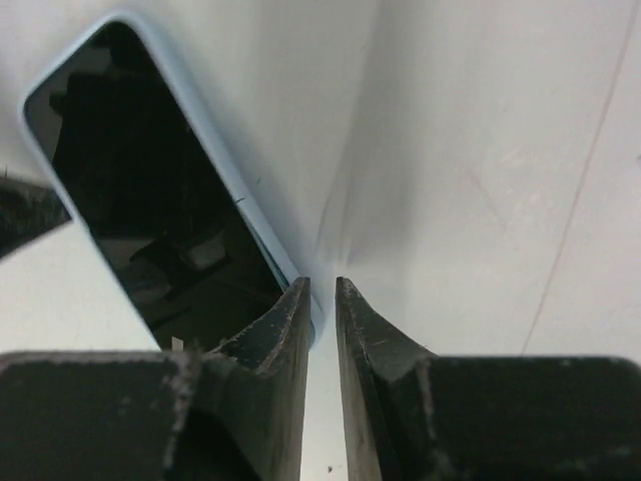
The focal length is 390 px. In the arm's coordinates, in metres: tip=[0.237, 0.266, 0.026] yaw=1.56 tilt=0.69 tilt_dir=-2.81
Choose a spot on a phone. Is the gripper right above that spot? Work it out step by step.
Phone: at (134, 159)
Going straight down, the gripper lands at: (331, 275)
Error right in the picture ≈ -0.080 m
Error up in the picture ≈ 0.048 m
Picture right, in the arm's axes = (cos(yaw), sin(yaw)) = (cos(1.56), sin(1.56)) = (0.011, 1.000)
Picture up, in the arm's axes = (-sin(yaw), cos(yaw)) = (-1.000, 0.011)
Move = error right × picture right + error up × picture up = -0.080 × (0.011, 1.000) + 0.048 × (-1.000, 0.011) = (-0.049, -0.079) m
New position = tip + move = (0.237, 0.266) + (-0.049, -0.079) = (0.188, 0.187) m
Length of the move = √((-0.049)² + (-0.079)²) = 0.093 m
Lined up (within 0.02 m)? 0.093 ≥ 0.02, so no
